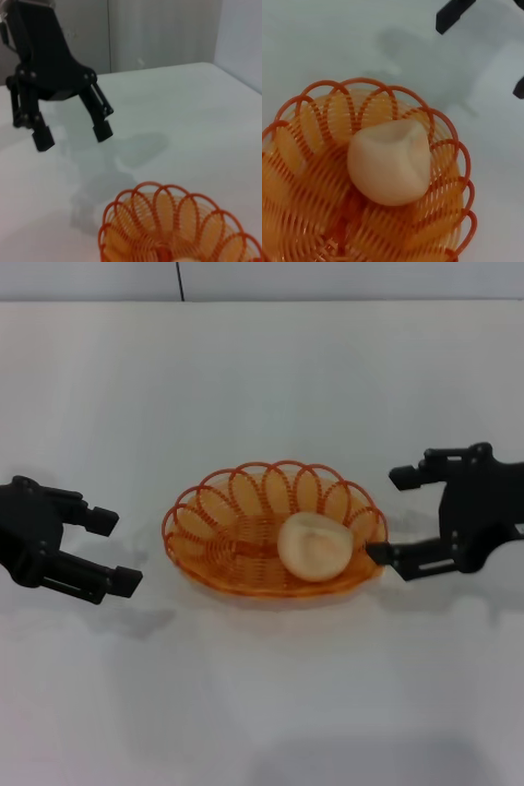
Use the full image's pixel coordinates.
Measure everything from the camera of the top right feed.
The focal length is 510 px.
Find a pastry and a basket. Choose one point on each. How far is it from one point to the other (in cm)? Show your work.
Pastry: at (388, 162), depth ≈ 30.4 cm
Basket: at (290, 221), depth ≈ 29.8 cm
Offset across the image ≈ 6.6 cm
Depth offset = 30.4 - 29.8 = 0.6 cm
Total distance = sqrt(offset across the image^2 + depth offset^2) = sqrt(6.6^2 + 0.6^2) = 6.6 cm
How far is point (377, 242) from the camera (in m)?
0.304
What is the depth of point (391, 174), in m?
0.304
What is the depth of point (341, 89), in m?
0.344
